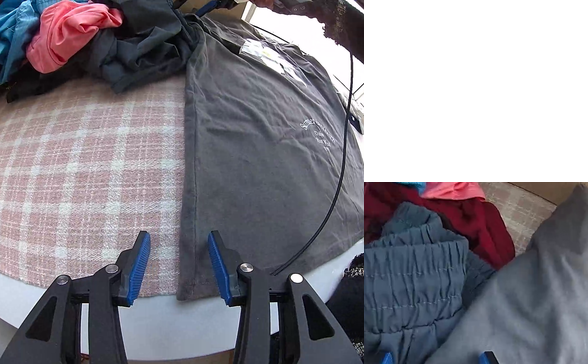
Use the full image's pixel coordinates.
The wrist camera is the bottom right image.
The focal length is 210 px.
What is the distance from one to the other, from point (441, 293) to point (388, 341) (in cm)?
4.4

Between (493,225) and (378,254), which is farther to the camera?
(493,225)

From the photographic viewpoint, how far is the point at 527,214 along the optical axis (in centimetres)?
20.7

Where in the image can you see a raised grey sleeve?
[554,305]

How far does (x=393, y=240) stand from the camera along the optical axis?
121 millimetres

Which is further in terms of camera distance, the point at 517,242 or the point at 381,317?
the point at 517,242

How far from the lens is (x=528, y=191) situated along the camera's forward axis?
0.219m

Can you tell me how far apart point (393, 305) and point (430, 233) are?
0.169 feet

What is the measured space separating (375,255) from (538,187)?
18.2 cm

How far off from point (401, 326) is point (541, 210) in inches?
6.85

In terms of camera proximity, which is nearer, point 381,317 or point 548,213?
point 381,317

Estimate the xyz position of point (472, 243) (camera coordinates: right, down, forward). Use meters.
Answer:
(-0.003, -0.025, 0.179)

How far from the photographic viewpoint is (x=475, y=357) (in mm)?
121

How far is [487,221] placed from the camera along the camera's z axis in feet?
0.623

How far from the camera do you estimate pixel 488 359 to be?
10.8 cm

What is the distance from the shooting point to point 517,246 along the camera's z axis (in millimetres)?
198

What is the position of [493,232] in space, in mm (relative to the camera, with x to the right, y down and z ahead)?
(16, -37, 189)

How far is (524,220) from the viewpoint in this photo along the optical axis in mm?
205
